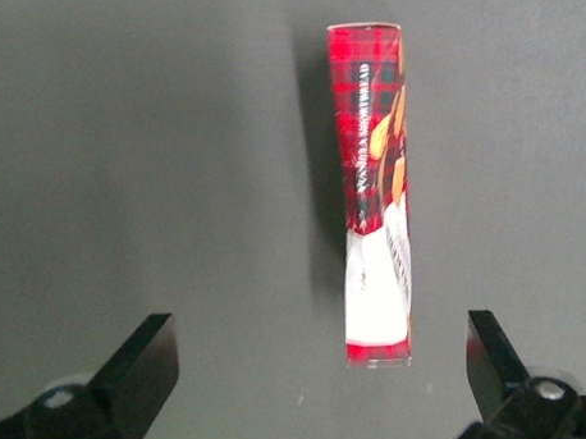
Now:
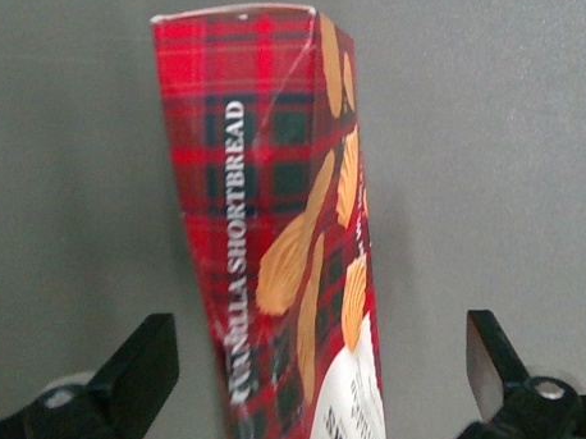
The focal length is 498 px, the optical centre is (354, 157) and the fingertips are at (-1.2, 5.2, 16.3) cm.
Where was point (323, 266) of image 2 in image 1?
[387, 153]
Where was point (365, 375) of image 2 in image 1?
[402, 225]
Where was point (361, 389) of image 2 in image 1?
[401, 232]
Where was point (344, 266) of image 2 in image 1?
[395, 159]
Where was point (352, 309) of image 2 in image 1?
[397, 185]
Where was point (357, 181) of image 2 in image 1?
[403, 114]
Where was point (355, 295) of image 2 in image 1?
[398, 178]
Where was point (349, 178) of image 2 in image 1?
[399, 111]
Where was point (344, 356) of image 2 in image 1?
[394, 206]
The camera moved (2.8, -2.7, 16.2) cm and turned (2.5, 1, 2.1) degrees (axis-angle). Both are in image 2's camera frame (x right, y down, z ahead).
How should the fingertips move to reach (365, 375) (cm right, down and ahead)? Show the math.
Match in image 1: (402, 225)
Lens distortion: small
With the camera's turn undone = (402, 225) rotated by (-2.5, -1, -2.1) degrees = (396, 245)
Shift in y = 245 - 375 = -130 px
Pixels from centre = 245 - 157 = 88 px
Depth = (focal length · move down - pixels from centre · move ahead) / shift = (498 · (-2.7) - 88 · 16.2) / (-130) = (-1344.6 - 1425.6) / (-130) = -2770.2 / (-130) = 21.3 cm
Right of the camera = (x - centre x) · depth / focal length = (365 - 354) · 21.3 / 498 = 0.5 cm
Down from the camera = (y - centre y) · depth / focal length = (375 - 157) · 21.3 / 498 = 9.3 cm
From the fingertips = (right, down, depth) - fingertips = (0.5, 9.3, 21.3) - (-1.2, 5.2, 16.3) = (1.7, 4.1, 5.0) cm
Is that point where the fingertips would close? no
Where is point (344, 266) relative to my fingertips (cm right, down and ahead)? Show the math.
Match in image 1: (395, 159)
Lens distortion: small
With the camera's turn undone = (395, 159) rotated by (-2.5, -1, -2.1) degrees = (387, 179)
Shift in y = 179 - 266 = -87 px
Pixels from centre = 179 - 157 = 22 px
Depth = (focal length · move down - pixels from centre · move ahead) / shift = (498 · (-2.7) - 22 · 16.2) / (-87) = (-1344.6 - 356.4) / (-87) = -1701 / (-87) = 19.6 cm
Right of the camera = (x - centre x) · depth / focal length = (344 - 354) · 19.6 / 498 = -0.4 cm
Down from the camera = (y - centre y) · depth / focal length = (266 - 157) · 19.6 / 498 = 4.3 cm
From the fingertips = (right, down, depth) - fingertips = (-0.4, 4.3, 19.6) - (-1.2, 5.2, 16.3) = (0.8, -0.9, 3.3) cm
Is that point where the fingertips would close? no
